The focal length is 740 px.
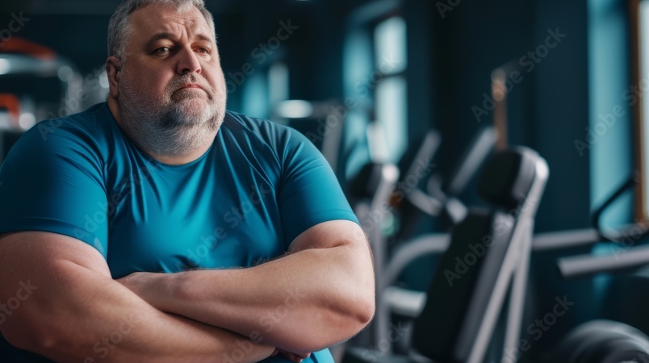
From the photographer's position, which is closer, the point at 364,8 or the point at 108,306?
the point at 108,306

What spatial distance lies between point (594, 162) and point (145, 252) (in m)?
3.26

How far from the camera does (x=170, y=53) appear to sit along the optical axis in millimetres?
1275

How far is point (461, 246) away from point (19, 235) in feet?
4.77

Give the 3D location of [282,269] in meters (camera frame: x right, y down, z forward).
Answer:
(-0.07, 0.14, 1.16)

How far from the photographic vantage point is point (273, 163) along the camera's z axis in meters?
1.31

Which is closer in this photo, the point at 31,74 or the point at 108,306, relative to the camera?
the point at 108,306

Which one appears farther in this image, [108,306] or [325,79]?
[325,79]

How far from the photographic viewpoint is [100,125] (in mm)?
1263

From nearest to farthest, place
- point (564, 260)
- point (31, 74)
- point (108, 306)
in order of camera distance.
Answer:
point (108, 306), point (564, 260), point (31, 74)

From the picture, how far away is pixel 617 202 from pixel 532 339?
87 centimetres

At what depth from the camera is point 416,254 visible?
353 centimetres

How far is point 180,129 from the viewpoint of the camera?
124 centimetres

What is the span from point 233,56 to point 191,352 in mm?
8166

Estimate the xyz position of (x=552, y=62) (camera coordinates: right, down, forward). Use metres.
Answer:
(1.27, -0.67, 4.20)

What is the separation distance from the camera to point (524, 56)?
14.6ft

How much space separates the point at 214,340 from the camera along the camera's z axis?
43.4 inches

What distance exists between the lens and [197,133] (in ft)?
4.14

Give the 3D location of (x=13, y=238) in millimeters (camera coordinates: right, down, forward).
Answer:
(-455, 83, 1067)

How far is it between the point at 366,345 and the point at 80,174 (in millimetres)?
2247

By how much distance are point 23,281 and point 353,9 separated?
5813 millimetres

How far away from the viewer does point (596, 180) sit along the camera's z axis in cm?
395

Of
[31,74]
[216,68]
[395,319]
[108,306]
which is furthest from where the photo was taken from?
[31,74]
